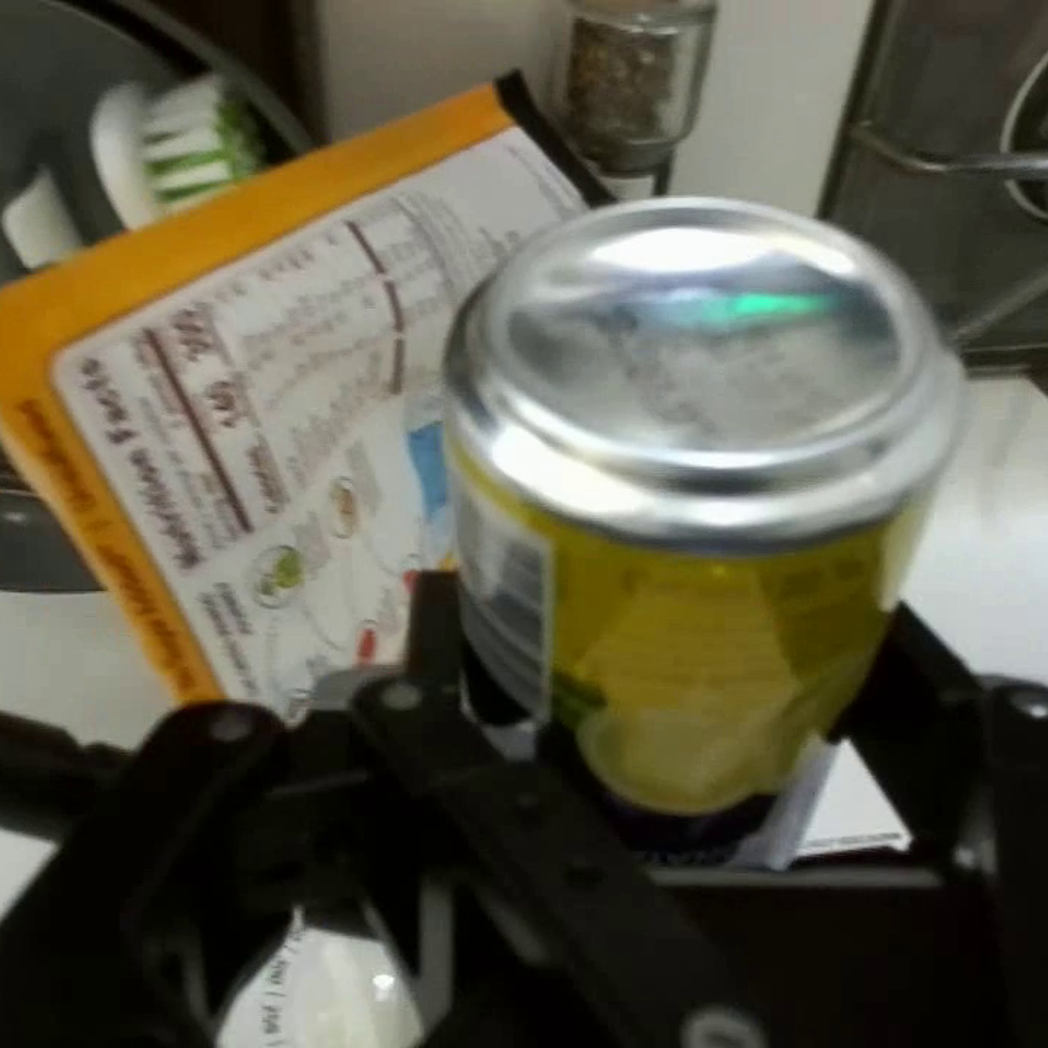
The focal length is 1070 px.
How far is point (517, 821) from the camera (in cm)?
9.2
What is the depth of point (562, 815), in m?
0.092
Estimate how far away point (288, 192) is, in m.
0.234
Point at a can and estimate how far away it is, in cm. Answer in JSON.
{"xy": [708, 373], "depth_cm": 11.1}
